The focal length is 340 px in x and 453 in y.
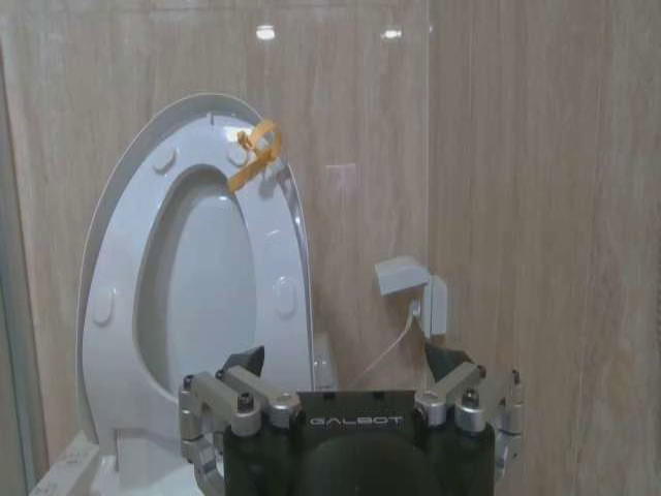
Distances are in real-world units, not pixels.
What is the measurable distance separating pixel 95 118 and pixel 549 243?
101.9cm

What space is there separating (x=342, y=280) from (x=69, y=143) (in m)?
0.76

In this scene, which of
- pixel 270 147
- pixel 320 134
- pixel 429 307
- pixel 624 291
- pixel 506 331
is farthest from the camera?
pixel 320 134

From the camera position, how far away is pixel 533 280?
446mm

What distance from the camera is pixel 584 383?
0.36 m

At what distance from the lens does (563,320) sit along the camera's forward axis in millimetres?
389

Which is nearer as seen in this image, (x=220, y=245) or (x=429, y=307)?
(x=220, y=245)

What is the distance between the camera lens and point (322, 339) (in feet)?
2.66

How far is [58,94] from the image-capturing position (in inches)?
33.44

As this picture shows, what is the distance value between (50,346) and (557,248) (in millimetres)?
1170

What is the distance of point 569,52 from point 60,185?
1106 millimetres

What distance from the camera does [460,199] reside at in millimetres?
688

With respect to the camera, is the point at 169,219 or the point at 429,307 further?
the point at 429,307

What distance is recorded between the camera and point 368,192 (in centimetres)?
90.0

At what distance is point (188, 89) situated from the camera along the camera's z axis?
2.795ft

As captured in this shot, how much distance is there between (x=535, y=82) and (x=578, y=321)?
0.24 metres

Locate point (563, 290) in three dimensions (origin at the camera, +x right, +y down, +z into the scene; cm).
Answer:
(27.4, 3.2, 38.9)

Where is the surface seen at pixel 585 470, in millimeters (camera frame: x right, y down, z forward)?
(275, 175, 356)

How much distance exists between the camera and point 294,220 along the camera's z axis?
56.2 cm

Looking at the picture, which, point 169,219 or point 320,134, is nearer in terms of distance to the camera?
point 169,219

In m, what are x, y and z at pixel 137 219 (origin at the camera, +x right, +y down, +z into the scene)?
(-0.338, -0.046, 0.581)

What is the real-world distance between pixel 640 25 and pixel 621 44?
1.8cm

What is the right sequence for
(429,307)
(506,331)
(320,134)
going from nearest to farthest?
(506,331)
(429,307)
(320,134)
